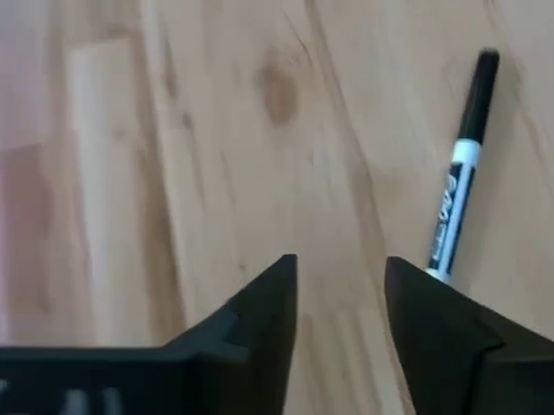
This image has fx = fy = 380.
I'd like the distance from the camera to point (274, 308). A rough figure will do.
About 3 in from the camera.
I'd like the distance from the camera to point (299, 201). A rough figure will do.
About 7 in from the camera.
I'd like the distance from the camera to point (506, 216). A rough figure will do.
About 6 in from the camera.
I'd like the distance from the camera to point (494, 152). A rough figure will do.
About 6 in from the camera.
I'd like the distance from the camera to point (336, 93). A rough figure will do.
About 7 in from the camera.
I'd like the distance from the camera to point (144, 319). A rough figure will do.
About 7 in from the camera.
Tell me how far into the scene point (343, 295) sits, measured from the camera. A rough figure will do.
The camera is 7 in from point (343, 295).
